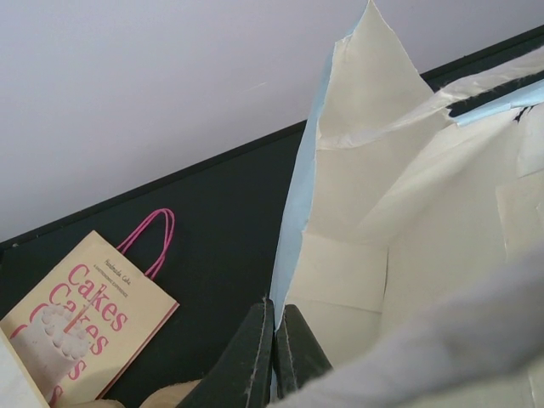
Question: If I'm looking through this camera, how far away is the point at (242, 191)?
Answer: Close to 508 millimeters.

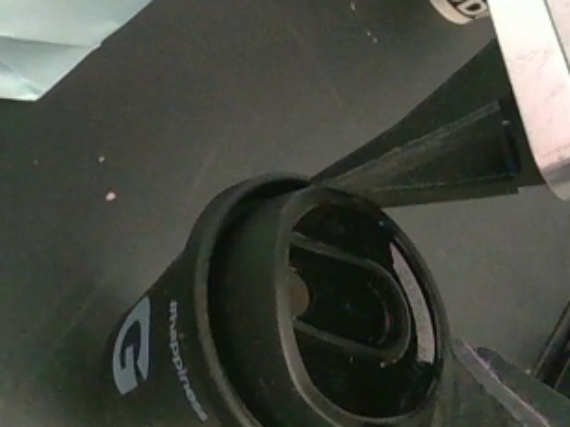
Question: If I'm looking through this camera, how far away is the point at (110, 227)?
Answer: Close to 308 millimeters.

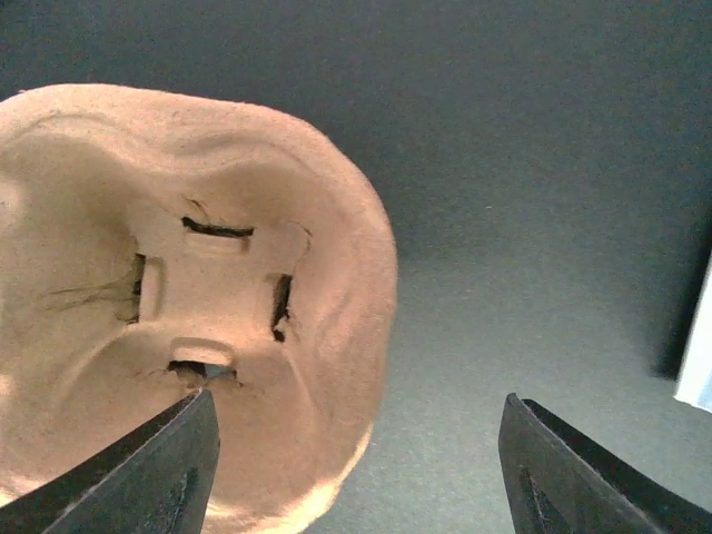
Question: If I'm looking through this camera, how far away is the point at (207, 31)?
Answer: Close to 157 millimeters.

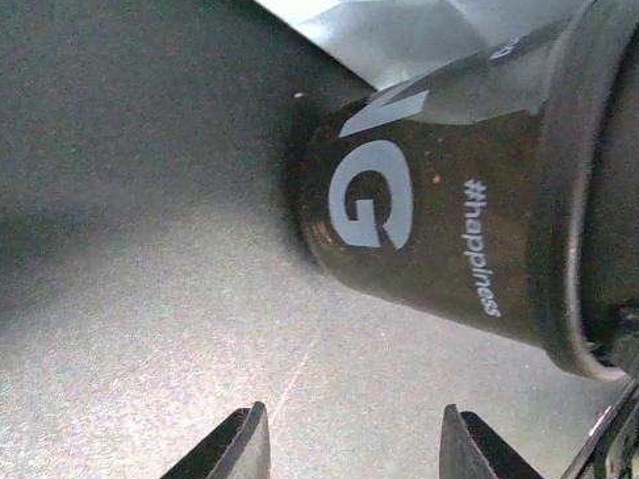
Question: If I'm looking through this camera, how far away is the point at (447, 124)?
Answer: Close to 113 millimeters.

